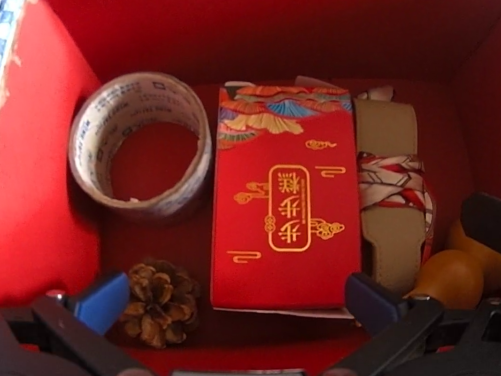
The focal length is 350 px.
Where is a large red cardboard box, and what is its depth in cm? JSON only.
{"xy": [464, 46], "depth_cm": 20.5}
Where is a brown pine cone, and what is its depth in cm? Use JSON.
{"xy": [159, 316], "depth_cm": 17.7}
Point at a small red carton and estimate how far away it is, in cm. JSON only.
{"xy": [287, 207], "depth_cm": 18.8}
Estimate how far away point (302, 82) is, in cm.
21.5
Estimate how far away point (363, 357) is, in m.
0.065
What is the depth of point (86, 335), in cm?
7.2
